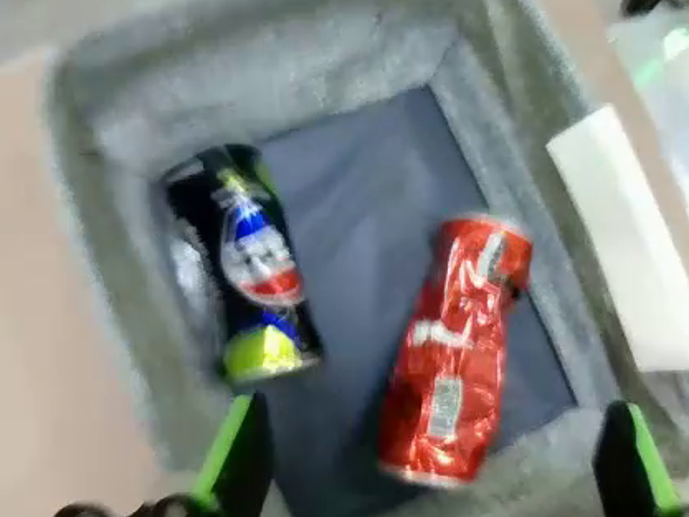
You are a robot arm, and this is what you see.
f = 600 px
the point at 296,445 depth value: 11.0 in.
the point at 10,299 camera distance: 10.9 in.
more remote of the point at 98,474 and the point at 375,354: The point at 375,354.
estimated depth of the point at 28,316: 10.9 in.
the point at 55,296 distance from lens: 11.1 in.
the point at 296,445 distance from the point at 55,296: 5.6 in.
camera-to-point at 55,417 distance: 10.3 in.
